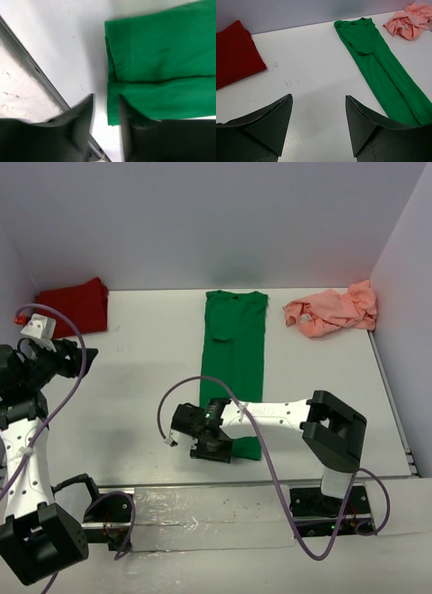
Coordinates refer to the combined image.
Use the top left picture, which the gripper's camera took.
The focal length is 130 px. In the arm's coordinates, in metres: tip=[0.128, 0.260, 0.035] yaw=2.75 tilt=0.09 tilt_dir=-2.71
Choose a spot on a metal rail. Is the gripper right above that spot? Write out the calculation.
Metal rail: pixel (39, 73)
Going straight down, the gripper lands at: (105, 85)
Gap right in the picture ~ -0.076 m
Gap up in the picture ~ 0.016 m
Picture right, in the arm's axes = (cos(yaw), sin(yaw)) = (cos(2.75), sin(2.75)) = (-0.924, 0.382)
Picture up, in the arm's axes = (-sin(yaw), cos(yaw)) = (-0.382, -0.924)
Move = gap right * picture right + gap up * picture up = -0.076 * (-0.924, 0.382) + 0.016 * (-0.382, -0.924) = (0.064, -0.044) m
Goal = tip + move = (0.128, 0.260) + (0.064, -0.044) = (0.192, 0.216) m
Distance to move = sqrt(0.064**2 + (-0.044)**2) = 0.078 m
Lined up (within 0.02 m)? 0.078 >= 0.02, so no
